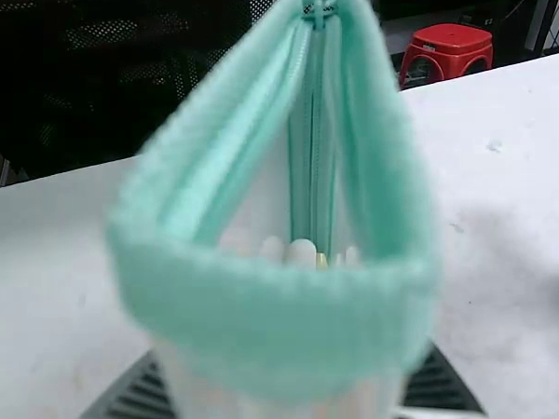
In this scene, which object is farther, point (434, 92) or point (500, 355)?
point (434, 92)

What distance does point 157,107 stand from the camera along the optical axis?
0.584m

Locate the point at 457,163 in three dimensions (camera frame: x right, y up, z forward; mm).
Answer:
(169, 44, 401)

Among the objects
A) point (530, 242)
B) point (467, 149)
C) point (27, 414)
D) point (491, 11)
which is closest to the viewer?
point (27, 414)

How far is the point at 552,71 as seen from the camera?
53.9cm

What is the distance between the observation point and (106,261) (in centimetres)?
32.9

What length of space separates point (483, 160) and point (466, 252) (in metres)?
0.129

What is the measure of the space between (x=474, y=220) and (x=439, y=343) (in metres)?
0.124

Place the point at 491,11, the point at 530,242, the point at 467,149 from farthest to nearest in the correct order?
the point at 491,11, the point at 467,149, the point at 530,242

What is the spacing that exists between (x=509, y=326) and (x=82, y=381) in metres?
0.265

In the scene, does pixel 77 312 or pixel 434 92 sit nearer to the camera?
pixel 77 312

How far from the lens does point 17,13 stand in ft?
1.588

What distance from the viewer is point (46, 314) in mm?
294

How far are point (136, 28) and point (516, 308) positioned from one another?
49.9 cm

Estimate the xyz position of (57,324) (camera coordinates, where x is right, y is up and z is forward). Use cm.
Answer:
(-15.1, -7.8, 28.7)

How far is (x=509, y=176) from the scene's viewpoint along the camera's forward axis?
0.380 m

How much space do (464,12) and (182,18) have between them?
6.363 ft

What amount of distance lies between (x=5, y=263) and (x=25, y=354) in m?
0.099

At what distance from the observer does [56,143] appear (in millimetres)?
603

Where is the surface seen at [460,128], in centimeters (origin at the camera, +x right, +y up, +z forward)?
(19.2, 8.5, 44.7)

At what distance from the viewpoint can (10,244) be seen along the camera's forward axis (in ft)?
1.156

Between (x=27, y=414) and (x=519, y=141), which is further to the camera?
(x=519, y=141)

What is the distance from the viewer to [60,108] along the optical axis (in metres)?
0.570
